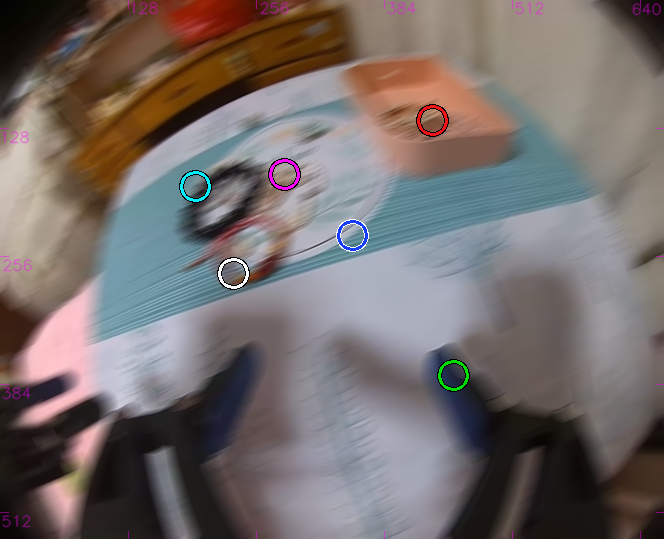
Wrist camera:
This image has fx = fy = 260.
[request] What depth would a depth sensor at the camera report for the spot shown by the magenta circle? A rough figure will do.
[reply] About 22 cm from the camera.
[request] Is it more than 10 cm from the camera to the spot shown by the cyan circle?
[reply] yes
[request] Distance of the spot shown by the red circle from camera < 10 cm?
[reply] no
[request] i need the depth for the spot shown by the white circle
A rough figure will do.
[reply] 19 cm from the camera.
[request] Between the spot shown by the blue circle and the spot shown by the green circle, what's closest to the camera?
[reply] The spot shown by the green circle is closest.
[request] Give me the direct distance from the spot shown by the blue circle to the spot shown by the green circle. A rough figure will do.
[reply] Straight line: 13 cm.
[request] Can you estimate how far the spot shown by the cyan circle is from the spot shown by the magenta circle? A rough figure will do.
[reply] Straight line: 11 cm.
